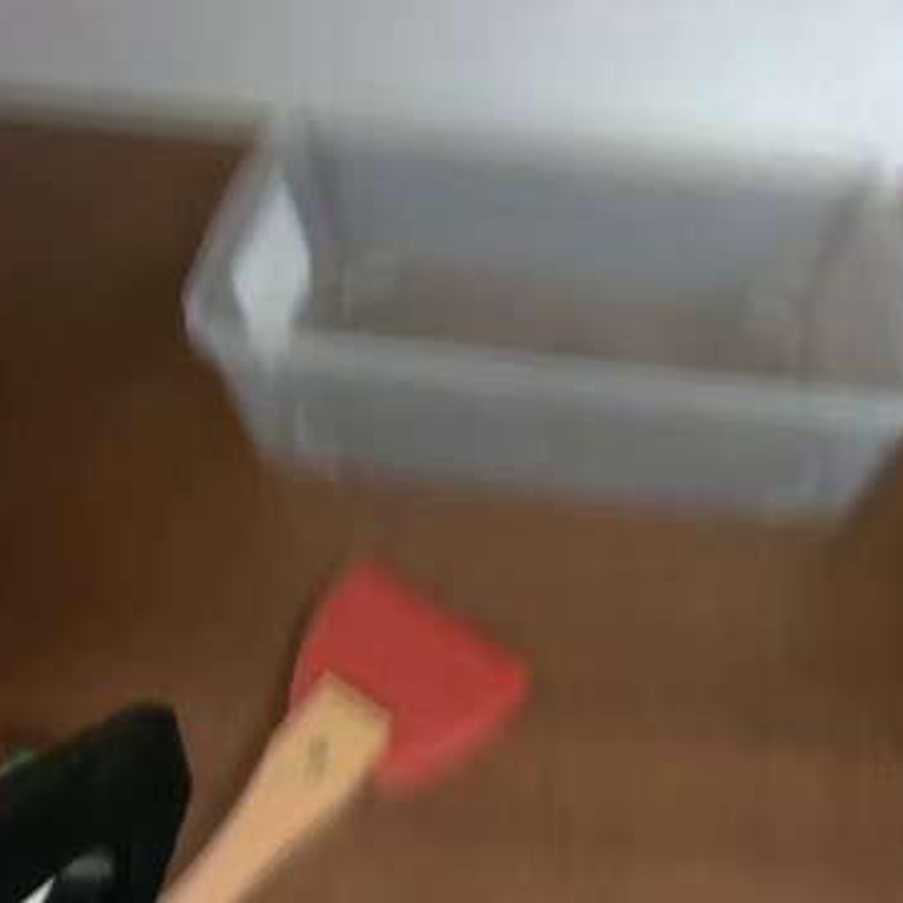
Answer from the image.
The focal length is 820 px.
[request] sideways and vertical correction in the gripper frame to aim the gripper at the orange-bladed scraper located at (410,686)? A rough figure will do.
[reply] left 7 centimeters, then down 16 centimeters
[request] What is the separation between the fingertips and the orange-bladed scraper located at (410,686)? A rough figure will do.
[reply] 25 centimeters
